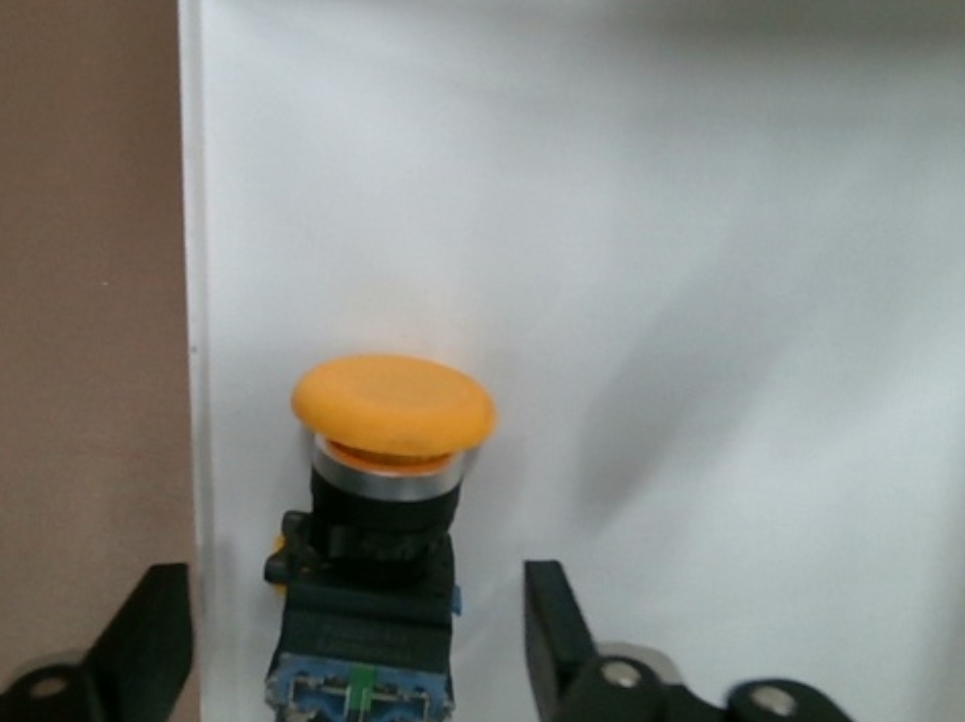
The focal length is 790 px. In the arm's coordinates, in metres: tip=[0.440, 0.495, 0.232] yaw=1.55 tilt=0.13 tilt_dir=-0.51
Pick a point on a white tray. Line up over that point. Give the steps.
White tray: pixel (731, 220)
Going straight down, the gripper lands at: (355, 592)
Offset right in the picture ≈ 0.078 m
Offset up in the picture ≈ 0.075 m
Picture right, in the arm's axes = (cos(yaw), sin(yaw)) = (cos(1.55), sin(1.55)) = (0.021, 1.000)
Picture up, in the arm's axes = (-sin(yaw), cos(yaw)) = (-1.000, 0.021)
Move = offset right × picture right + offset up × picture up = 0.078 × (0.021, 1.000) + 0.075 × (-1.000, 0.021) = (-0.073, 0.080) m
Goal = tip + move = (0.440, 0.495) + (-0.073, 0.080) = (0.367, 0.575) m
Distance to move = √((-0.073)² + 0.080²) = 0.108 m
Lined up to begin with (within 0.02 m)? 0.108 ≥ 0.02, so no
